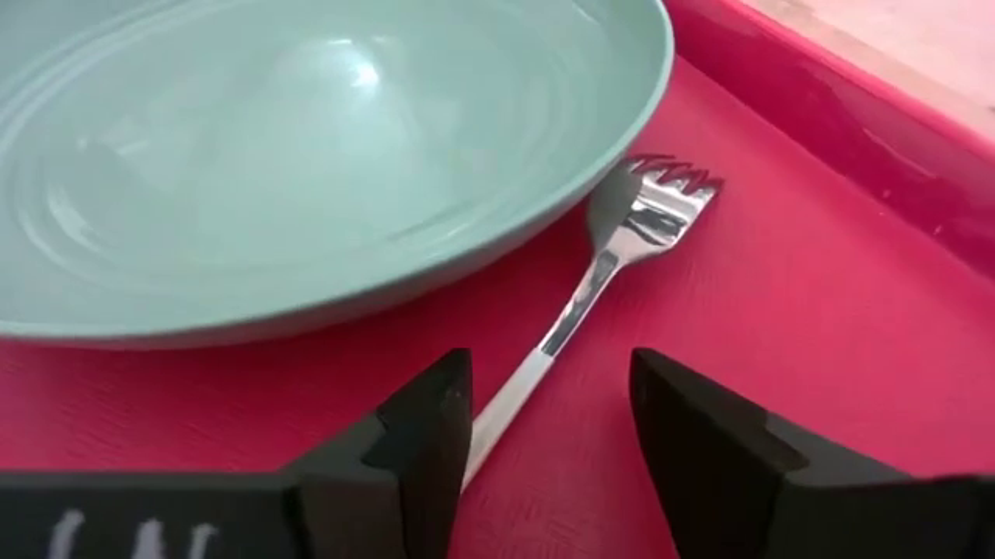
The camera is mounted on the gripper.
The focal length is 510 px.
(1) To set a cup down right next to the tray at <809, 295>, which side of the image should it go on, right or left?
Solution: Right
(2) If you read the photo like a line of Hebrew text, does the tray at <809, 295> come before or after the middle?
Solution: Before
